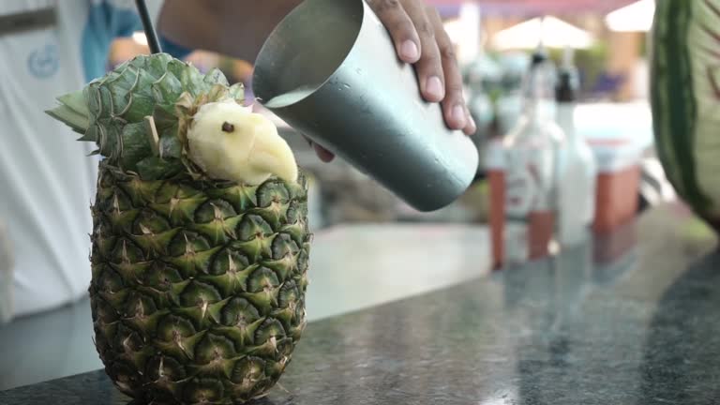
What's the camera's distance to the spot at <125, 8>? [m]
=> ~1.474 meters.
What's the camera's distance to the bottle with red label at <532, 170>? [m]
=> ~1.625 meters.
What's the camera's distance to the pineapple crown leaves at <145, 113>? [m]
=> ~0.810 meters.
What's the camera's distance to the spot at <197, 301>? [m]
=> ~0.809 meters.
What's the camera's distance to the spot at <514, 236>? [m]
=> ~1.671 meters.
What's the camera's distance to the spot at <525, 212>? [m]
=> ~1.635 meters.
